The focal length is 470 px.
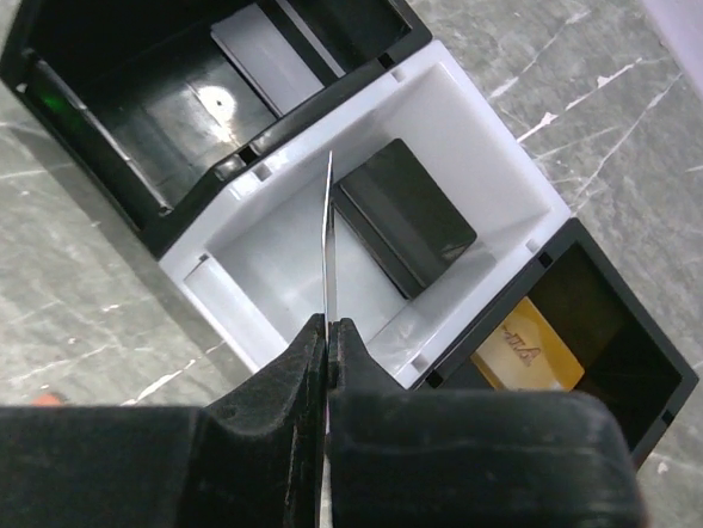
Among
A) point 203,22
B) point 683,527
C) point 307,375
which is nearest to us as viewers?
point 307,375

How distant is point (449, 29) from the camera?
352mm

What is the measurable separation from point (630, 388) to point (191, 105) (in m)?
0.316

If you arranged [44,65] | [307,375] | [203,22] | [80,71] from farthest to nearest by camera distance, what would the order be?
[203,22]
[80,71]
[44,65]
[307,375]

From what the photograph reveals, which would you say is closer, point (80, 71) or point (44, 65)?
point (44, 65)

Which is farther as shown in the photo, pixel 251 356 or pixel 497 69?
pixel 497 69

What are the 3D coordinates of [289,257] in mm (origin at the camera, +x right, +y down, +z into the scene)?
(-37, -4, 283)

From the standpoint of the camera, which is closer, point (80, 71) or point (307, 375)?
point (307, 375)

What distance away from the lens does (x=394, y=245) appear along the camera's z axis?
11.80 inches

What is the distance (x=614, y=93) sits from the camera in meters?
0.392

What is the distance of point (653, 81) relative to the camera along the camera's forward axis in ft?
1.342

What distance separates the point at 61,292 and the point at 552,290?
0.932 feet

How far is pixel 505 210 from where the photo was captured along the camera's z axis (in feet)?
0.920

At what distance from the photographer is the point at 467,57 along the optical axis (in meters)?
0.353

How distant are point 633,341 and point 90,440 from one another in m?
0.306

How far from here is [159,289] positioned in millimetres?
260

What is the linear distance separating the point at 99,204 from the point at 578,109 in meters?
0.356

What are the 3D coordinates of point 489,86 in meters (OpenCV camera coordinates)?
(0.105, -0.134, 0.354)

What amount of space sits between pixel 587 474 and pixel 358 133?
0.784ft

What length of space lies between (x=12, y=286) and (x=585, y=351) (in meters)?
0.342

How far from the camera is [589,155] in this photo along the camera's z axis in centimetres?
37.2

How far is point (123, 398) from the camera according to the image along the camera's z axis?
9.65 inches

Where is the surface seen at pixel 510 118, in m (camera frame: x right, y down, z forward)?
(0.120, -0.109, 0.355)
